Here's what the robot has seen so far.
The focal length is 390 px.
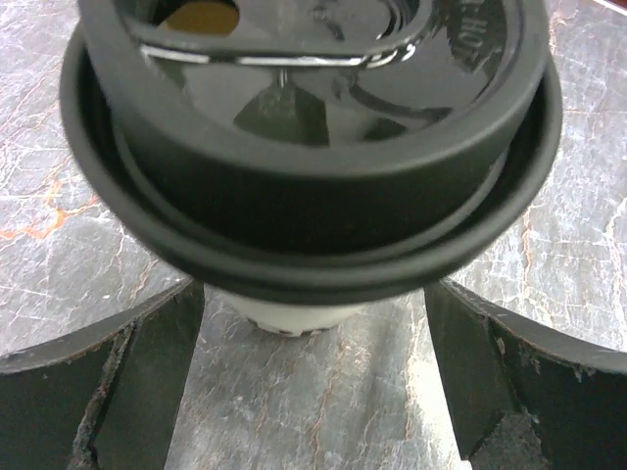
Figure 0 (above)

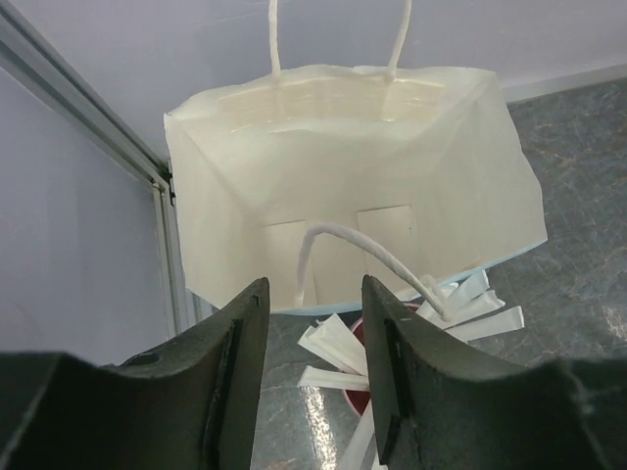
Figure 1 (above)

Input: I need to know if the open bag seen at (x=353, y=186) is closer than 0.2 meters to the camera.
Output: nope
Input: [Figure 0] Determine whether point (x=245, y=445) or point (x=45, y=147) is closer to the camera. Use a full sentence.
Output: Of point (x=245, y=445) and point (x=45, y=147), the camera is closer to point (x=245, y=445).
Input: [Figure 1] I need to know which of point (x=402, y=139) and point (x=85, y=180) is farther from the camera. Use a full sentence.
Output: Of point (x=402, y=139) and point (x=85, y=180), the more remote from the camera is point (x=85, y=180).
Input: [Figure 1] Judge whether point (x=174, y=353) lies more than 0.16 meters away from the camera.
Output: nope
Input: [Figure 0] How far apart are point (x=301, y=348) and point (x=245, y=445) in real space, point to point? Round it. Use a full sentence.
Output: Going straight from point (x=301, y=348) to point (x=245, y=445) covers 0.04 meters.
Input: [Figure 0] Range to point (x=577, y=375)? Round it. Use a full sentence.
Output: Measured from the camera, point (x=577, y=375) is 0.06 meters away.
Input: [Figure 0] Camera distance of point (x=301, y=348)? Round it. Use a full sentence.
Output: Point (x=301, y=348) has a depth from the camera of 0.16 meters.
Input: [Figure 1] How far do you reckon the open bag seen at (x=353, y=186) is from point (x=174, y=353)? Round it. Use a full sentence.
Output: The open bag seen at (x=353, y=186) and point (x=174, y=353) sit about 0.37 meters from each other.
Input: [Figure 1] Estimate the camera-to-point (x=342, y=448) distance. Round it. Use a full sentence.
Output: Relative to the camera, point (x=342, y=448) sits at a depth of 0.43 meters.
